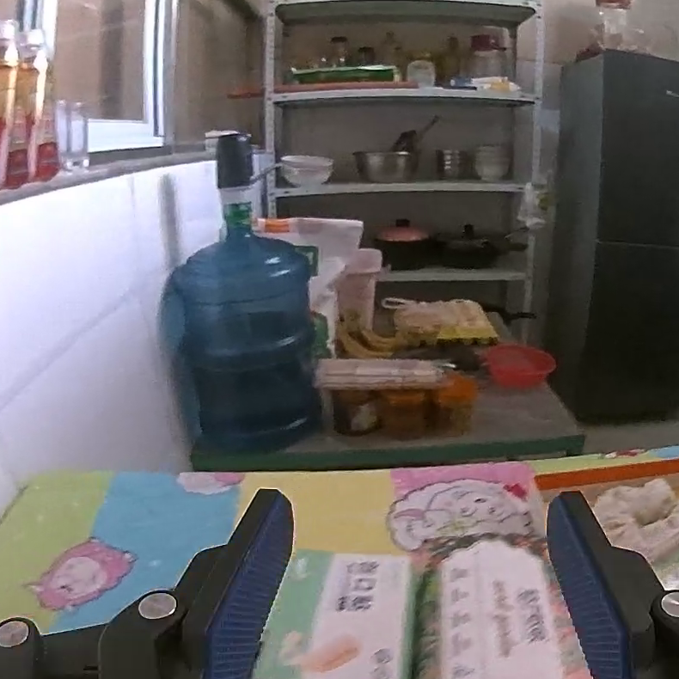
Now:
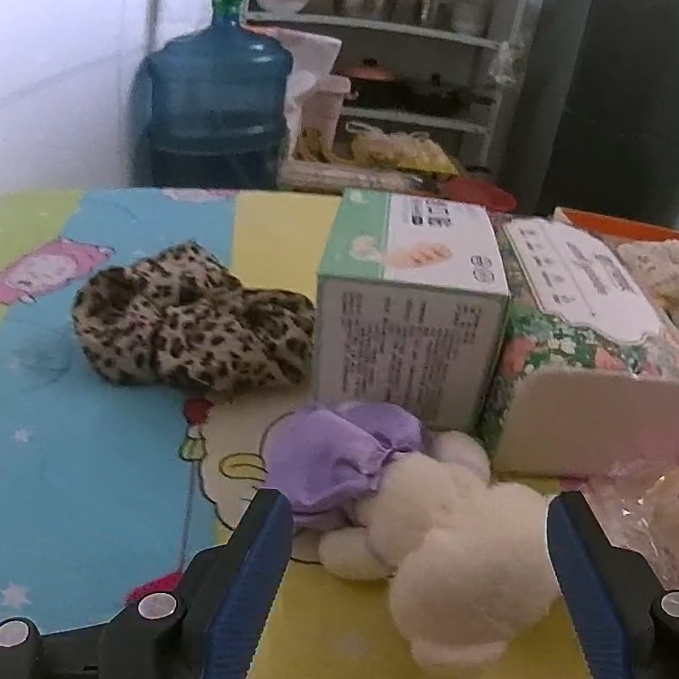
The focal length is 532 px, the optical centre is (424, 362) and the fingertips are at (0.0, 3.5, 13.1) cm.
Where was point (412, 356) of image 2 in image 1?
out of view
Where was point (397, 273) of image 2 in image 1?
[311, 678]
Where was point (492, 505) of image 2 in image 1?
out of view
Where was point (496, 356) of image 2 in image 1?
out of view
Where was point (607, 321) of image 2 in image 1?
out of view
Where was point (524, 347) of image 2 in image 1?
out of view
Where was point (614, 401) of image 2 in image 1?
out of view
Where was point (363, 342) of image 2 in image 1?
out of view
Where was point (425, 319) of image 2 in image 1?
out of view
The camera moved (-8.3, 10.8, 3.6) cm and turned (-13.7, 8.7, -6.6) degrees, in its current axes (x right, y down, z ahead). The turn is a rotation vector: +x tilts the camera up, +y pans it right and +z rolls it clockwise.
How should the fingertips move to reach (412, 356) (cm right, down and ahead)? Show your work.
In image 1: out of view, so can't triangulate
Depth by eye ≈ 18.9 cm
Right of the camera = (x - centre x) × depth / focal length = (412 - 424) × 18.9 / 532 = -0.4 cm
Down from the camera = (y - centre y) × depth / focal length = (356 - 362) × 18.9 / 532 = -0.2 cm
From the fingertips = (right, down, depth) - fingertips = (-0.4, -0.2, 18.9) - (0.0, 3.5, 13.1) = (-0.4, -3.7, 5.8) cm
Would closing now pinch that exact spot? no
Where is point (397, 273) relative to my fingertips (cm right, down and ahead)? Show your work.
In image 1: (311, 678)
Lens distortion: too large to triangulate
Depth by eye ≈ 17.5 cm
Right of the camera = (x - centre x) × depth / focal length = (397 - 424) × 17.5 / 532 = -0.9 cm
Down from the camera = (y - centre y) × depth / focal length = (273 - 362) × 17.5 / 532 = -2.9 cm
From the fingertips = (right, down, depth) - fingertips = (-0.9, -2.9, 17.5) - (0.0, 3.5, 13.1) = (-0.9, -6.4, 4.4) cm
Would closing now pinch that exact spot? no
